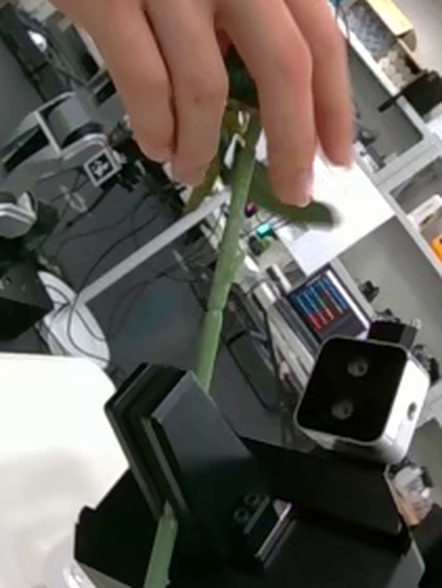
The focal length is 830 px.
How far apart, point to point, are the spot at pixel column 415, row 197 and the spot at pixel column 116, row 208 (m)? 2.18m
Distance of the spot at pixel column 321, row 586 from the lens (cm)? 25cm
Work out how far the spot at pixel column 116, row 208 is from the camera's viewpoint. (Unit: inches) 165in
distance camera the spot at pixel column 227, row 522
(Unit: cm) 26cm
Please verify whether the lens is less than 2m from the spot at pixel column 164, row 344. No
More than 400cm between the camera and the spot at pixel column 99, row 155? No
